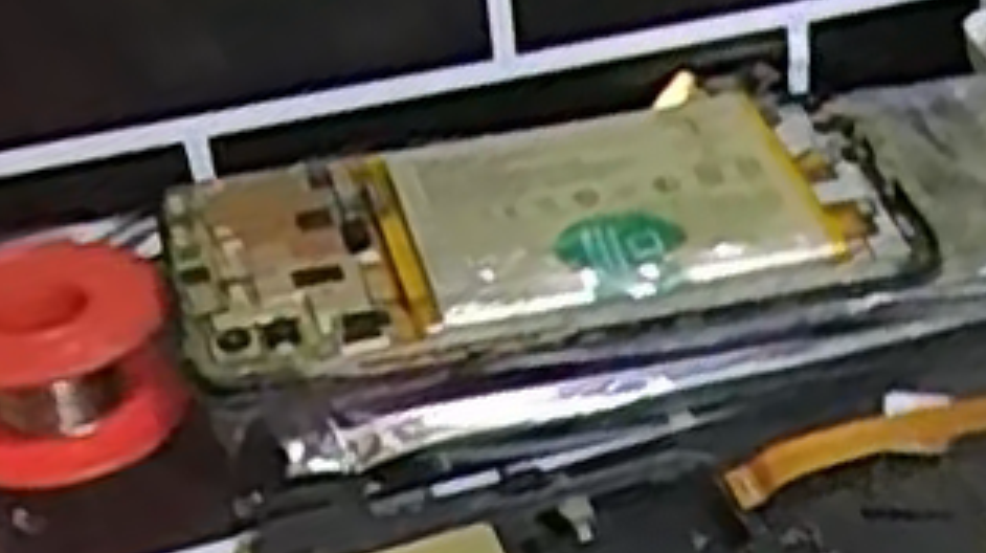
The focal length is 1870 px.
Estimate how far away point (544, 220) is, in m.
0.375
